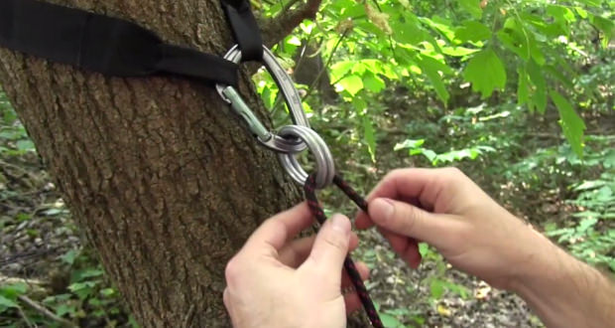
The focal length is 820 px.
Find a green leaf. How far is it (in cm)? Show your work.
Location: (569, 122)
Edges: (554, 90), (582, 156)
Apparent size = √((582 - 554)² + (156 - 90)²) = 72 px
Real size ≈ 8.0 cm
Depth = focal length · real size / apparent size = 820 · 8.0 / 72 = 91.1 cm
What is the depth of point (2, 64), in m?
0.616
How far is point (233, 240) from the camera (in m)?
0.619
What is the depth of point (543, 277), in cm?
66.0
